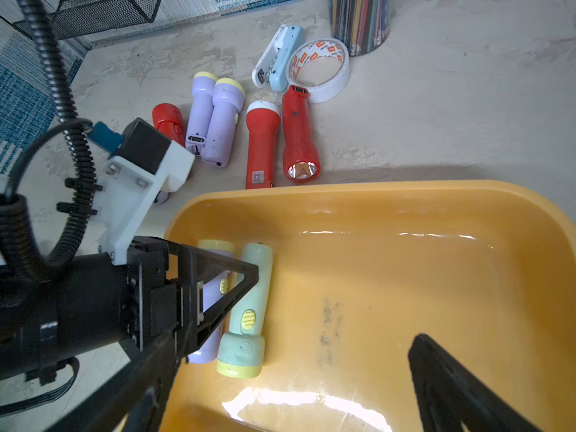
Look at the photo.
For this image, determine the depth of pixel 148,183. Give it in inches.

around 6.8 inches

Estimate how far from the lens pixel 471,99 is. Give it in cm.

around 28.2 centimetres

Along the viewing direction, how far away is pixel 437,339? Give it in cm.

around 22.3 centimetres

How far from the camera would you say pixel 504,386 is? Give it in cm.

around 19.9 centimetres

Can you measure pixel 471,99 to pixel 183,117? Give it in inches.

around 17.1 inches

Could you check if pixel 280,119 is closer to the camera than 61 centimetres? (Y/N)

Y

